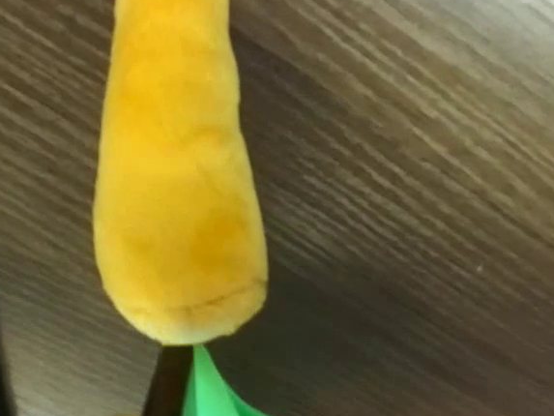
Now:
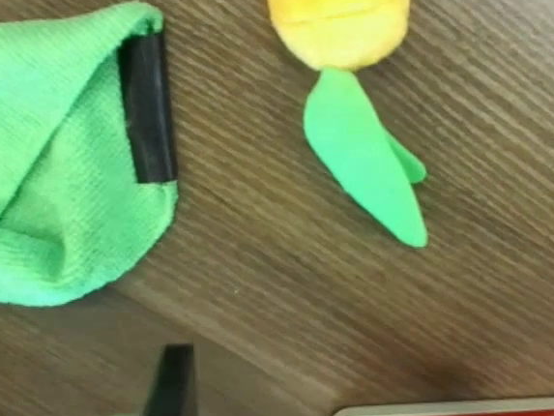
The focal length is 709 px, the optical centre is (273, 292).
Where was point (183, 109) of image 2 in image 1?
[11, 350]
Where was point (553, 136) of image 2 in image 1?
[438, 368]
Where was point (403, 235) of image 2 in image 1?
out of view
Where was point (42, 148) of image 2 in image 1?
out of view
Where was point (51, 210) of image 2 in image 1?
out of view
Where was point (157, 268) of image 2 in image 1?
out of view
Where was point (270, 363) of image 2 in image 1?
out of view
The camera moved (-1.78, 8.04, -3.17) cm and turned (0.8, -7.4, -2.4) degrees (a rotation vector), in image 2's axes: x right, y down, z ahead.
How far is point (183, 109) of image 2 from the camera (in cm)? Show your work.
In image 1: (11, 350)
Lens distortion: small
Corrected for the turn = (11, 350) rotated by (-0.8, 7.4, 2.4) degrees = (108, 349)
Disparity in y = 349 - 109 = 240 px
Pixels from centre = 349 - 292 = 57 px
Depth = (focal length × move down - pixels from centre × move ahead) / disparity = (709 × 8.04 - 57 × (-3.17)) / 240 = (5700.36 - (-180.69)) / 240 = 5881.05 / 240 = 24.5 cm
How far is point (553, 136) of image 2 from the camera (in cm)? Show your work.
In image 1: (438, 368)
Lens distortion: small
Corrected for the turn = (438, 368) rotated by (-0.8, 7.4, 2.4) degrees = (535, 390)
Disparity in y = 390 - 136 = 254 px
Pixels from centre = 390 - 292 = 98 px
Depth = (focal length × move down - pixels from centre × move ahead) / disparity = (709 × 8.04 - 98 × (-3.17)) / 254 = (5700.36 - (-310.66)) / 254 = 6011.02 / 254 = 23.7 cm
